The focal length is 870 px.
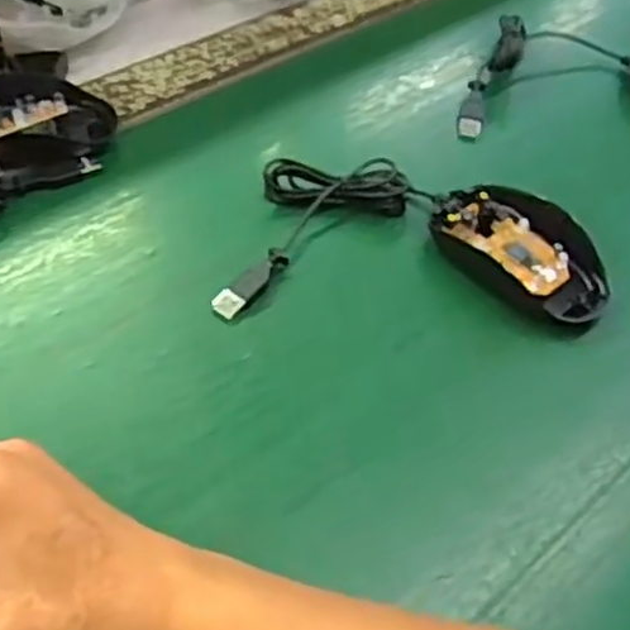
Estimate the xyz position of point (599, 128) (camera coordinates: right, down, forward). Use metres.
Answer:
(0.190, -0.126, 0.587)

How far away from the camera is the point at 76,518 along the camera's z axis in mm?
294

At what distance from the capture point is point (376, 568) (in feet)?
1.190

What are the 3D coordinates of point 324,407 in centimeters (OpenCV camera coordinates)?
(0.4, 4.2, 40.5)

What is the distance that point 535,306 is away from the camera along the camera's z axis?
45.7 cm

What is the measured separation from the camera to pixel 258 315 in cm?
43.8

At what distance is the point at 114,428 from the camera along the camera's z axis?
390mm

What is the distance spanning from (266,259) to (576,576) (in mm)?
208

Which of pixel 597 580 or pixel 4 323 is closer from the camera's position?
pixel 597 580

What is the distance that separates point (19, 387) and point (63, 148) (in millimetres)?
162

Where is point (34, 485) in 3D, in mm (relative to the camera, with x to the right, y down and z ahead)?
(-94, 57, 292)

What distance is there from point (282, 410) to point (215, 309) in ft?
0.221

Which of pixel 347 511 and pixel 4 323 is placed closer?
pixel 347 511

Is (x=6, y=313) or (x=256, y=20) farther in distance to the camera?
(x=256, y=20)

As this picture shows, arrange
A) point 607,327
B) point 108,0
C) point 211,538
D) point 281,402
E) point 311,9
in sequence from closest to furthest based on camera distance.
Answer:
point 211,538
point 281,402
point 607,327
point 108,0
point 311,9

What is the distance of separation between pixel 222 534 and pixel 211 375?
0.078 meters

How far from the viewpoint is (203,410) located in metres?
0.397

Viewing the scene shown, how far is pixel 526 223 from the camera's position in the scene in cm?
48.4

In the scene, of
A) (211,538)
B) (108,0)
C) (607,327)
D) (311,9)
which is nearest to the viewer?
(211,538)

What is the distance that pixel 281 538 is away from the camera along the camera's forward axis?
365 millimetres

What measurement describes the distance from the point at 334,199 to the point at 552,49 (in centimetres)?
23.1

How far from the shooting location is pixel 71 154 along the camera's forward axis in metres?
0.495

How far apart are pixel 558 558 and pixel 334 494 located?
0.096 meters
